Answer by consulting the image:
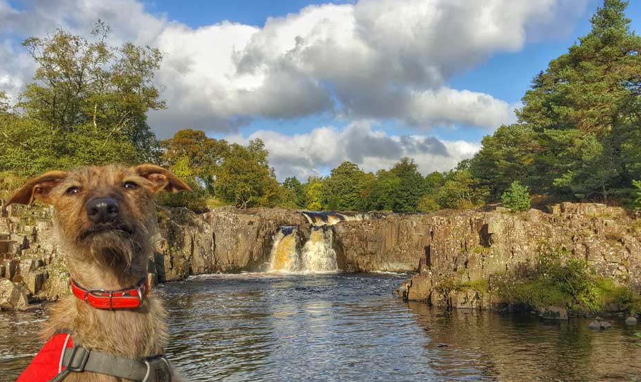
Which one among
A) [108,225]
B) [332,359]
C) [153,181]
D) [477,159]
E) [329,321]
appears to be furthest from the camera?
[477,159]

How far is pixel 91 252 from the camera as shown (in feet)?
10.1

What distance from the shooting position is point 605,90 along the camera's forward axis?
4220cm

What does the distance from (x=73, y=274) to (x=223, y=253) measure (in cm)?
3831

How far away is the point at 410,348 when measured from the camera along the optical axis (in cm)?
1429

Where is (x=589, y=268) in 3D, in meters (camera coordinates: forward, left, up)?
(19.59, -11.02, -3.19)

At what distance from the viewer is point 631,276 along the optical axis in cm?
1942

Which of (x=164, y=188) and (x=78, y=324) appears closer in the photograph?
(x=78, y=324)

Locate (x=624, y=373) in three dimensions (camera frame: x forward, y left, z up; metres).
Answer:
(11.28, -7.18, -4.32)

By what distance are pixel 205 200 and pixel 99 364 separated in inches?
1941

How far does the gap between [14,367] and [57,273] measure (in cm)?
1356

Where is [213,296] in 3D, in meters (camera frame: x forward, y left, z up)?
(26.98, 6.03, -5.93)

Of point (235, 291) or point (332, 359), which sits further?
point (235, 291)

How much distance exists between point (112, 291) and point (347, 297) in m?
23.0

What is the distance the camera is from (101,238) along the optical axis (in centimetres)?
303

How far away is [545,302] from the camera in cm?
1883

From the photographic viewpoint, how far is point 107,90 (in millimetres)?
42976

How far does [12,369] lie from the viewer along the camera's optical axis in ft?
41.1

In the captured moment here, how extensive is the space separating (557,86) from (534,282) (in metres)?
33.4

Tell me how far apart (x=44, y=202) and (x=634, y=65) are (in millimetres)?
50540

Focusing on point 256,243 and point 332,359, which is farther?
point 256,243

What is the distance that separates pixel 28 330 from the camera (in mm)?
17228

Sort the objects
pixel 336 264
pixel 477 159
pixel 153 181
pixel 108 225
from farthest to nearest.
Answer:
1. pixel 477 159
2. pixel 336 264
3. pixel 153 181
4. pixel 108 225
